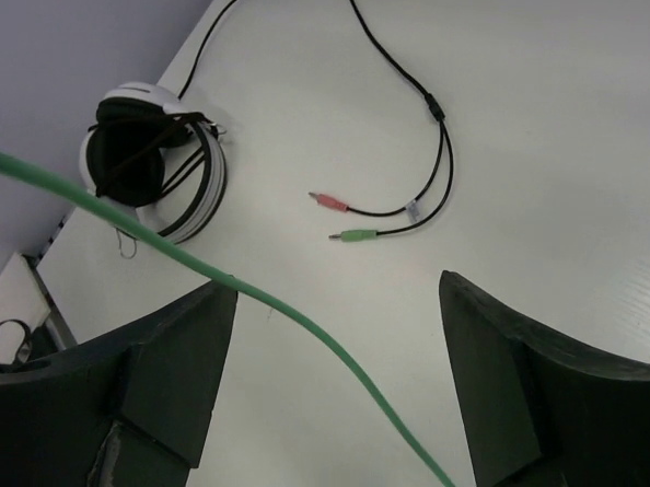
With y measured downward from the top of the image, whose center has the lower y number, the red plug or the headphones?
the headphones
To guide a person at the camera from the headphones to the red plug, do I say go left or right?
right
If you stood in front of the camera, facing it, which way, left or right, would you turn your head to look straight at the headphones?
right
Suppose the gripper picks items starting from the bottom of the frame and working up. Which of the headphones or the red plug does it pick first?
the red plug
